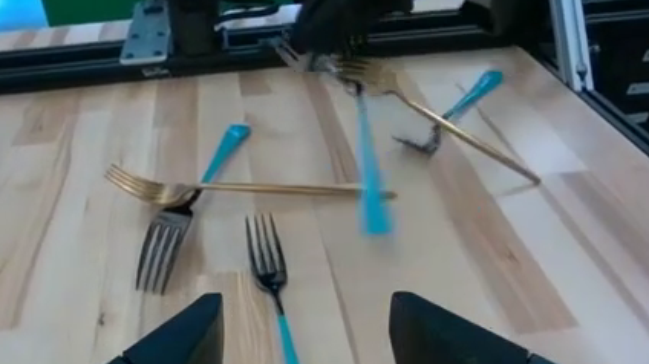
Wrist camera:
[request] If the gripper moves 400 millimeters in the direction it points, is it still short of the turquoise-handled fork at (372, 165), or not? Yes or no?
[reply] No.
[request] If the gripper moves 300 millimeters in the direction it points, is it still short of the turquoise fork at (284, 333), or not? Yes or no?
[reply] No.
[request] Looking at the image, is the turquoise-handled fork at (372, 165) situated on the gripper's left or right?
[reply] Right.
